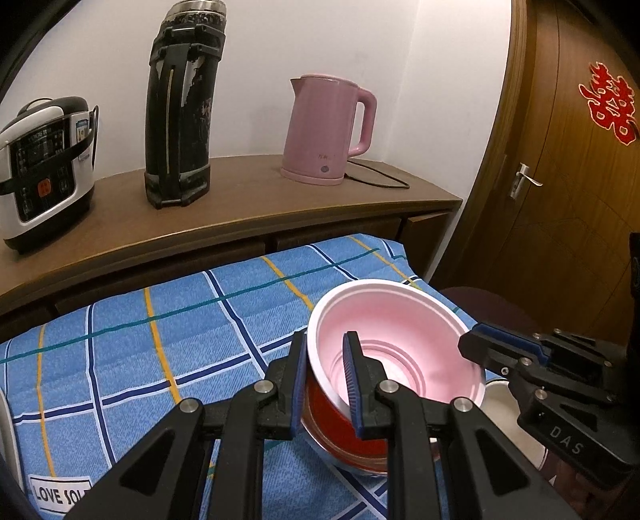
the point at column 197, row 201 depth (centimeters) = 32.7
the pink plastic bowl near column 400, row 332 depth estimate (centimeters) = 18.2
camera depth of the blue checked tablecloth near column 160, row 360 (centimeters) = 17.2
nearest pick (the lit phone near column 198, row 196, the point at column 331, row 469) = no lit phone in this image
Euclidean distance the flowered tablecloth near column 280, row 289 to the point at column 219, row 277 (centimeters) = flowered tablecloth not found
